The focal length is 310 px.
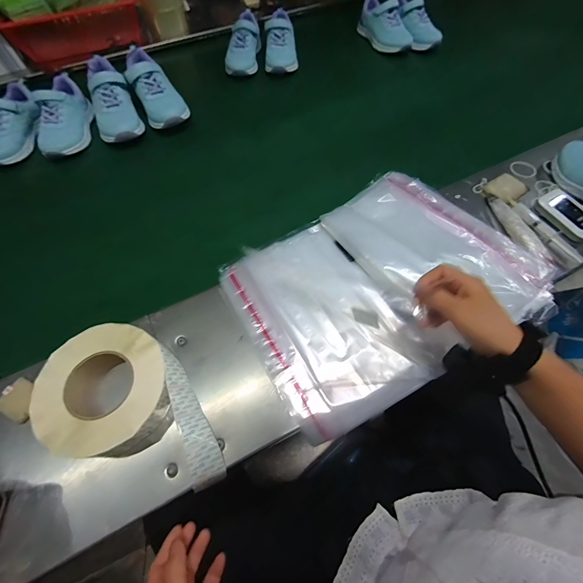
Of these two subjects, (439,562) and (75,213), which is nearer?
(439,562)

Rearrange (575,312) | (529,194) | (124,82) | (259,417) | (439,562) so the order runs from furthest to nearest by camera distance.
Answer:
(575,312) → (124,82) → (529,194) → (259,417) → (439,562)

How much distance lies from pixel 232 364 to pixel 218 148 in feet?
2.057

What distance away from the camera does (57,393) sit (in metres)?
0.366

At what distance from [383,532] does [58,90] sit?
37.38 inches

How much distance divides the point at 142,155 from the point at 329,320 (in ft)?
2.219

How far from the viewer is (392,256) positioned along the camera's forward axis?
468 millimetres

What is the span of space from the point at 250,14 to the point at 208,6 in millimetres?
377

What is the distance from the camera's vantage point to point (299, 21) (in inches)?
37.94

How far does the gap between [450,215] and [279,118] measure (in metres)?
0.499

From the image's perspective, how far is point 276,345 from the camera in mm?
427

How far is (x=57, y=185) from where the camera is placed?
0.697m

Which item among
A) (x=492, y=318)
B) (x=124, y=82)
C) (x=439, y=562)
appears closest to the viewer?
(x=439, y=562)

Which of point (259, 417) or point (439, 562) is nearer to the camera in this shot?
point (439, 562)

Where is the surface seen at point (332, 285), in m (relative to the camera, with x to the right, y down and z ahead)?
(0.064, -0.010, 0.477)

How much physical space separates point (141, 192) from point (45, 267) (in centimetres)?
28.6

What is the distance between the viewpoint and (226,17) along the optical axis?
1070 mm

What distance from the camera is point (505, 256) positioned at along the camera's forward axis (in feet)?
1.542

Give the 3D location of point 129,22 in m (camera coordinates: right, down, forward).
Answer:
(-0.419, -0.695, 0.796)

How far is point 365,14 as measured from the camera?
2.823 ft

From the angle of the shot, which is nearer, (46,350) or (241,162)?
(46,350)

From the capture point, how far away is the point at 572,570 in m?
0.179

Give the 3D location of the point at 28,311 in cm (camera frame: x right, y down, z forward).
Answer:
(-52.1, 4.1, 61.2)
